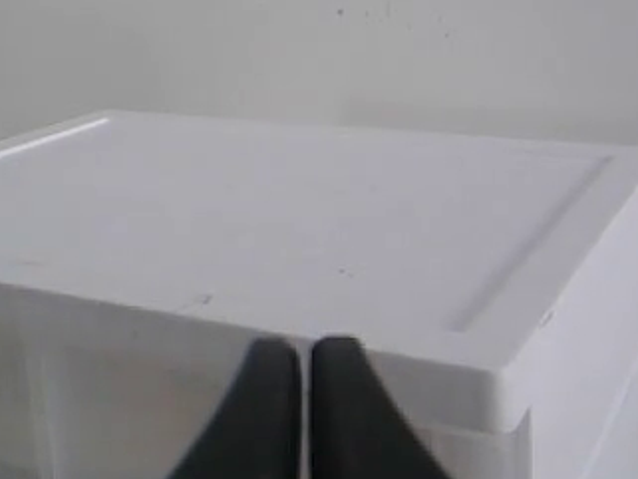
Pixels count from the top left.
Q: If I'm looking through this camera, how far away is pixel (x=472, y=211)?
A: 40.4 cm
Q: How far does the camera sit from pixel (x=96, y=217)?
A: 41.1 cm
Q: How far is pixel (x=120, y=368) from where the picture was taken?
A: 33.5 cm
Q: How far away from the viewer does pixel (x=179, y=472) sit?
A: 8.8 cm
Q: Quick one: depth of pixel (x=106, y=470)?
A: 35.4 cm
